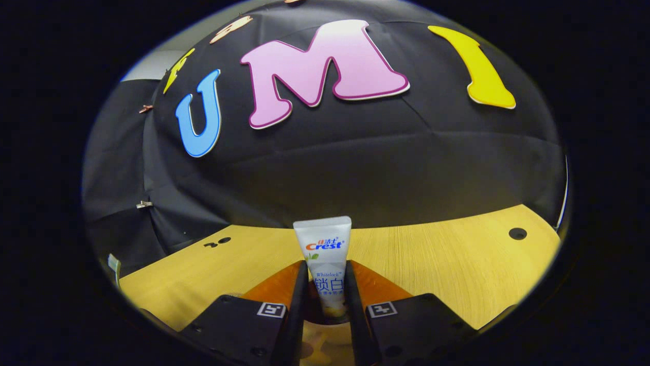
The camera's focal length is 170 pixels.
straight-line distance point (x=419, y=150) to the toothpaste tube near (x=324, y=250): 282 millimetres
camera-to-toothpaste tube near (x=324, y=250) distance: 122 millimetres
range to point (x=204, y=201): 609 millimetres
point (x=224, y=94) farther than point (x=428, y=114) by: 102 millimetres
point (x=419, y=150)/point (x=300, y=305) farther from lens: point (x=419, y=150)
distance camera to point (x=322, y=100): 302 millimetres
